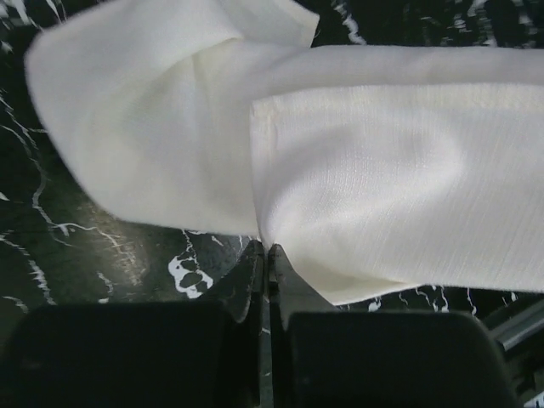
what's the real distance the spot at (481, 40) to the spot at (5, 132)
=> 13.8 in
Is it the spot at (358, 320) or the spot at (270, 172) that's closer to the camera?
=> the spot at (358, 320)
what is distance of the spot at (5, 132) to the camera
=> 7.9 in
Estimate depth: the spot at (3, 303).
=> 8.6 in
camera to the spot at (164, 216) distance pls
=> 8.8 in
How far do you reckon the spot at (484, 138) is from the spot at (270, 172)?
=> 4.3 in
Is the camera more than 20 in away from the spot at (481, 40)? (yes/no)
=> no
